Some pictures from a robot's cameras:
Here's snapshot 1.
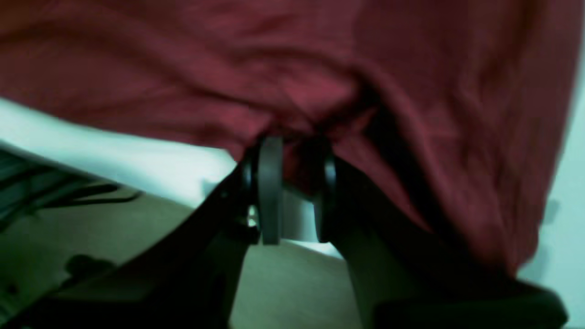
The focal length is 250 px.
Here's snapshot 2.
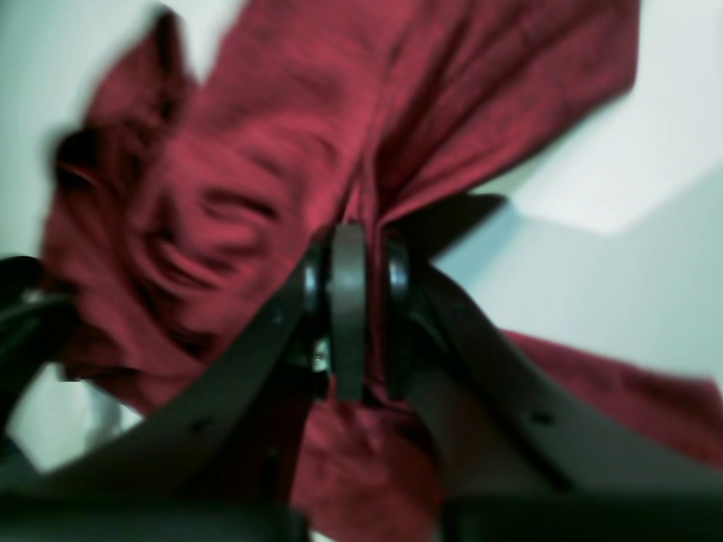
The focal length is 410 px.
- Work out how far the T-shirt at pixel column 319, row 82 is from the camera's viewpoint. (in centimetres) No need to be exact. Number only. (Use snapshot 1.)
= 11
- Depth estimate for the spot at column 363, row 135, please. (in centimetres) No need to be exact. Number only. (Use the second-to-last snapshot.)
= 12
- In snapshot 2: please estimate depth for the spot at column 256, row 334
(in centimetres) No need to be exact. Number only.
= 8
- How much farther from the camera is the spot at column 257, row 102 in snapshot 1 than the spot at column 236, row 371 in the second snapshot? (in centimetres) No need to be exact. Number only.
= 4
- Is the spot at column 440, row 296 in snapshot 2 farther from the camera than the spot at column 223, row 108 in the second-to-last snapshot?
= no
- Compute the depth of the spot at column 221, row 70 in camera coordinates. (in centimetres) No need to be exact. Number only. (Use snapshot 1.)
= 11
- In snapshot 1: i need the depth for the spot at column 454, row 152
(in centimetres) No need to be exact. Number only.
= 11
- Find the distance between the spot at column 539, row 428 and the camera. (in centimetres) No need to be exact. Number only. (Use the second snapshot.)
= 6
